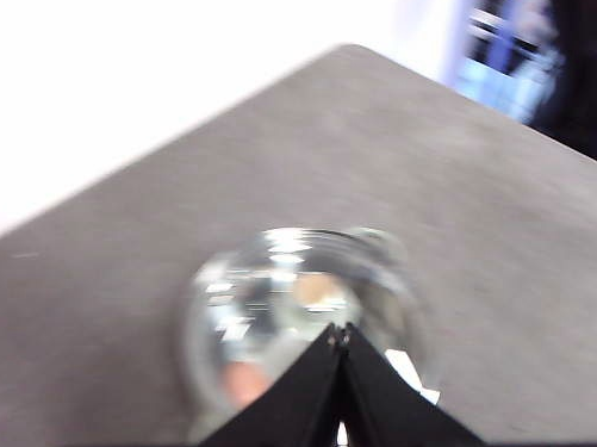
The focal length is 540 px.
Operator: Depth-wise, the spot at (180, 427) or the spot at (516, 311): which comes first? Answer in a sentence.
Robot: Between the spot at (180, 427) and the spot at (516, 311), the lens is nearest to the spot at (180, 427).
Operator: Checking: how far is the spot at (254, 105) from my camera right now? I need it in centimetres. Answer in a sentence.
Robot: The camera is separated from the spot at (254, 105) by 97.0 centimeters.
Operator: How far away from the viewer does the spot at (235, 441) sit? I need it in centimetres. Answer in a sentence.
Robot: From the viewpoint of this photo, the spot at (235, 441) is 8.0 centimeters away.
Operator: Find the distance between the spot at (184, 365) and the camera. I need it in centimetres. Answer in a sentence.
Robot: The spot at (184, 365) is at a depth of 63.7 centimeters.
